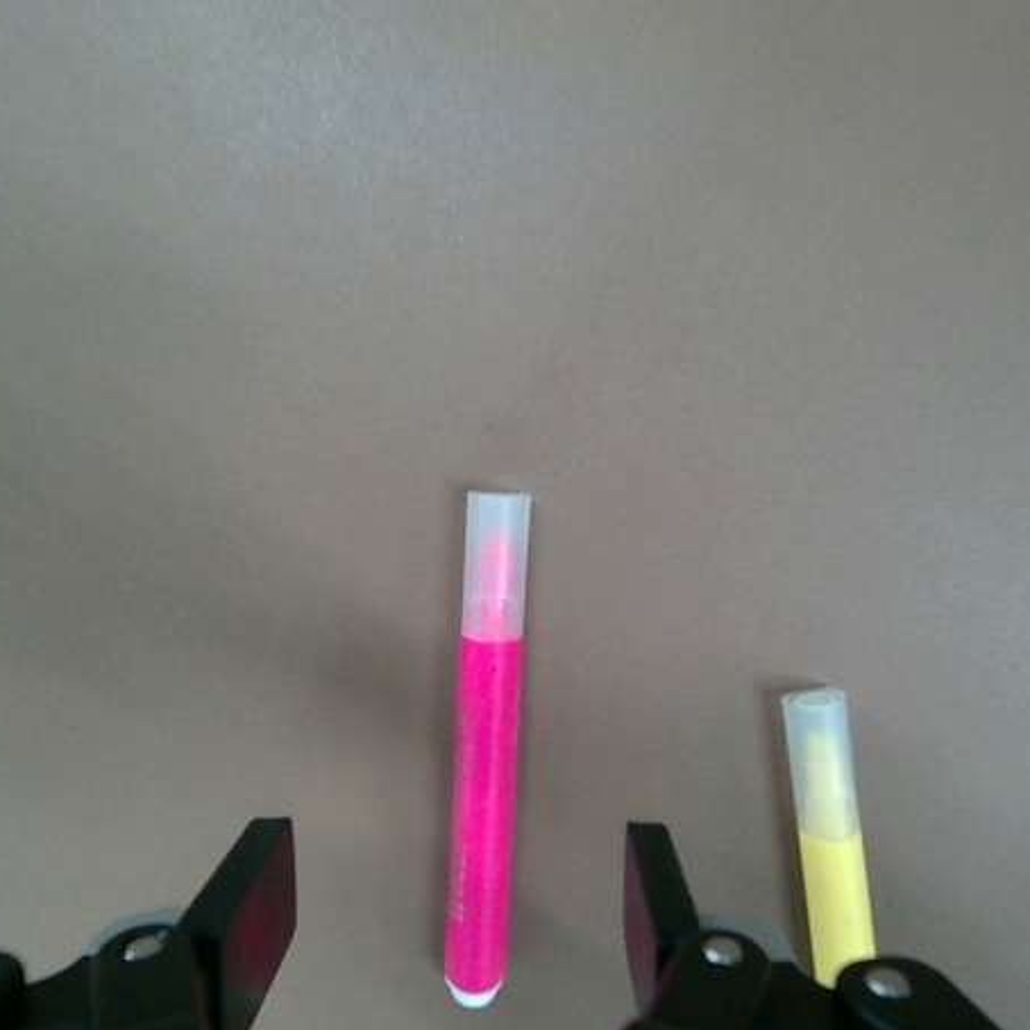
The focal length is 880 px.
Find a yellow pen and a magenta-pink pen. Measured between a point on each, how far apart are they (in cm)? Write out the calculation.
Yellow pen: at (817, 720), depth ≈ 21.4 cm
Magenta-pink pen: at (495, 577), depth ≈ 21.0 cm
Offset across the image ≈ 8.6 cm
Depth offset = 21.4 - 21.0 = 0.4 cm
Distance = sqrt(offset across the image^2 + depth offset^2) = sqrt(8.6^2 + 0.4^2) = 8.6 cm
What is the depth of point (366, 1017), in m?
0.235
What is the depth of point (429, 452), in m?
0.215
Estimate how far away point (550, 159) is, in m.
0.205
